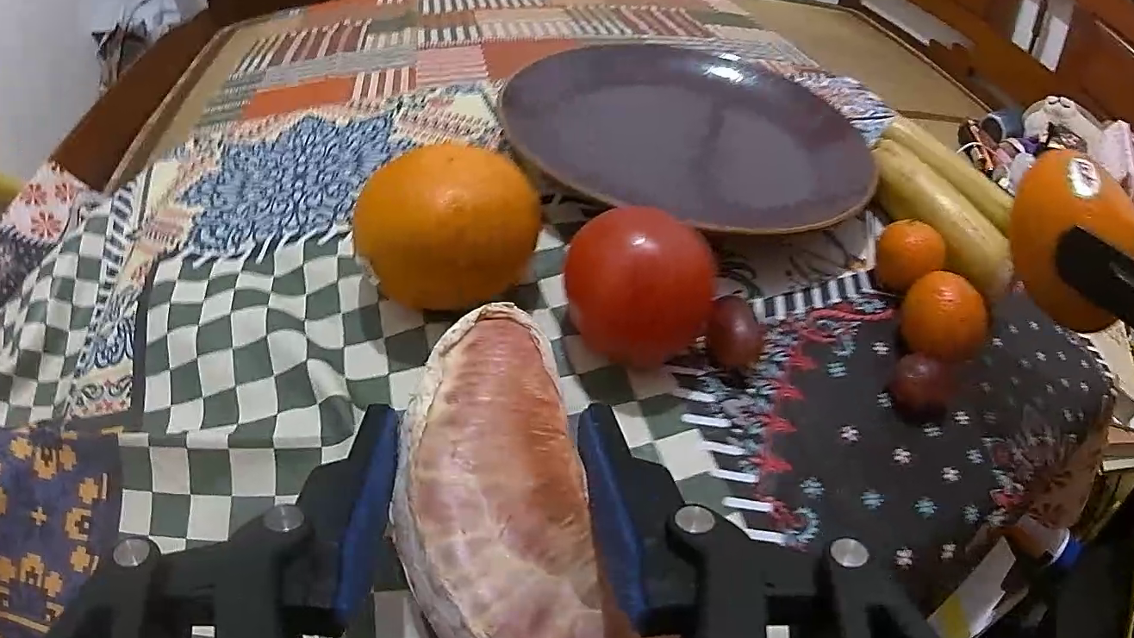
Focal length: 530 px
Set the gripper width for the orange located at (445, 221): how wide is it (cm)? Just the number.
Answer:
5.9
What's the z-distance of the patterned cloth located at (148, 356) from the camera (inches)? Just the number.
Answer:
6.7
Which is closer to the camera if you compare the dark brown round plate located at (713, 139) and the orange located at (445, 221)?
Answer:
orange
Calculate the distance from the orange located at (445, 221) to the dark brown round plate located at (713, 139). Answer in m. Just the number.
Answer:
0.171
